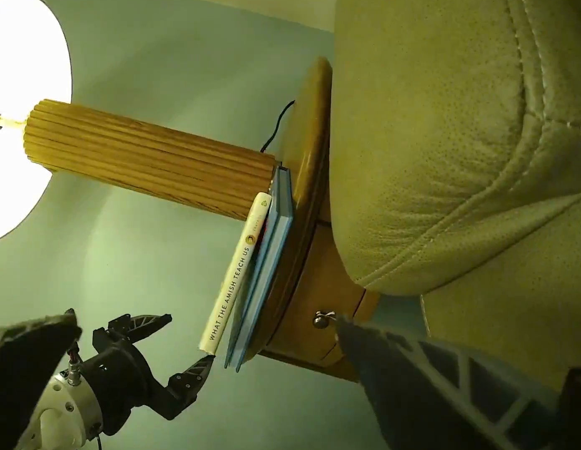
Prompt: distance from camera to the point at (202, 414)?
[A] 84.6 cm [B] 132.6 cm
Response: A

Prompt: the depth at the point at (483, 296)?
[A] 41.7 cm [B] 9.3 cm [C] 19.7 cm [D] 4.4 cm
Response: C

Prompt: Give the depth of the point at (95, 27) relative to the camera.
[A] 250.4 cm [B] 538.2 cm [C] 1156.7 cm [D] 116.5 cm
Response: D

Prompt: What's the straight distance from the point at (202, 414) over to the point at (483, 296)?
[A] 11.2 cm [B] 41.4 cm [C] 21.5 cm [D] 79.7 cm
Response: D

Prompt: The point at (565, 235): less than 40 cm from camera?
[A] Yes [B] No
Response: A

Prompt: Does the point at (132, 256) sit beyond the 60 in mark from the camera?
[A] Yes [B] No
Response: B

